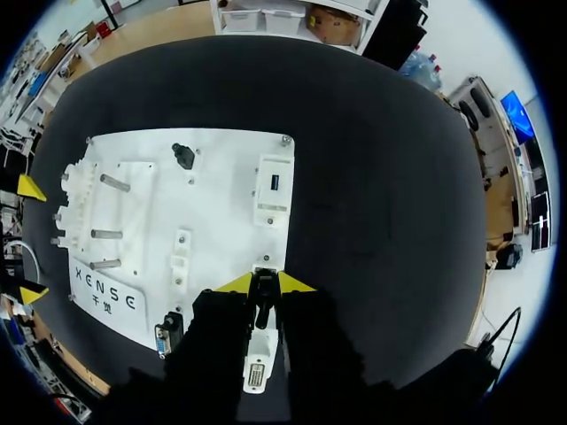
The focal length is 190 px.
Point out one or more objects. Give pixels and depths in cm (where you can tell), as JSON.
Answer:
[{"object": "blue port", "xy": [273, 181], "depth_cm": 14.3}, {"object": "black Ethernet plug", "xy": [263, 289]}, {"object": "small black plug", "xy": [183, 157], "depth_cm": 13.2}, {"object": "white block", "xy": [258, 355]}]

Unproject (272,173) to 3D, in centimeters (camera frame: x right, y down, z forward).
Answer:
(-0.1, -2.7, 14.5)

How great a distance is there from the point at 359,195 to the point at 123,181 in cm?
25.3

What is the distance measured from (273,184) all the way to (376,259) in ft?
0.439

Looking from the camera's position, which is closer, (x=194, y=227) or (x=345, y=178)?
(x=194, y=227)

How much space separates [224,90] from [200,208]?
145mm

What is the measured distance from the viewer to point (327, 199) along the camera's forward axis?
0.177 meters

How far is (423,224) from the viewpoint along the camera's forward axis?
0.184m

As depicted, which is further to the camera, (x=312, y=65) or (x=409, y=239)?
(x=312, y=65)

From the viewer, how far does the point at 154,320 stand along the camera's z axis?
13.6cm

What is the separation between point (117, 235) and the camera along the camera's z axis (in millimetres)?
134

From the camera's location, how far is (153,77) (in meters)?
0.190

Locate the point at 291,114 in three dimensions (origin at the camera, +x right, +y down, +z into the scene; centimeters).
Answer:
(2.0, -10.2, 18.7)

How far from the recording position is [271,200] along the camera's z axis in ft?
0.462

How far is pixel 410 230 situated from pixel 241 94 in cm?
25.8

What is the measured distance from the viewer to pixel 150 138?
168 millimetres

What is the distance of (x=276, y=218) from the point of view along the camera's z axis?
15.8 centimetres

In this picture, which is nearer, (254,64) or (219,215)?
(219,215)
